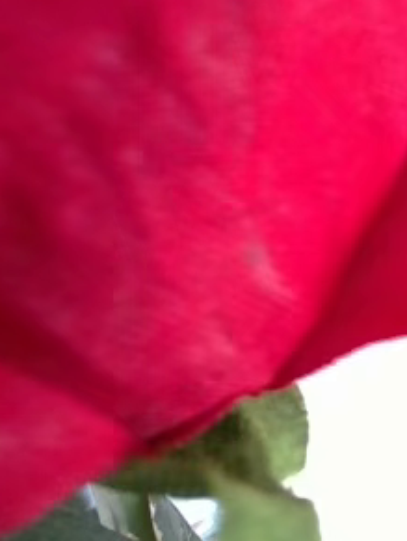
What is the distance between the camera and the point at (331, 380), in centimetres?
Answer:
Roughly 51.7 centimetres.
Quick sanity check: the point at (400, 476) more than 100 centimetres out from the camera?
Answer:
No.
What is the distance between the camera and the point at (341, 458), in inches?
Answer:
Roughly 19.3 inches.
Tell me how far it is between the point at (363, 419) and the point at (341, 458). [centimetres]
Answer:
Roughly 4.1 centimetres.
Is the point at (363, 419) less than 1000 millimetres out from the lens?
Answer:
Yes.
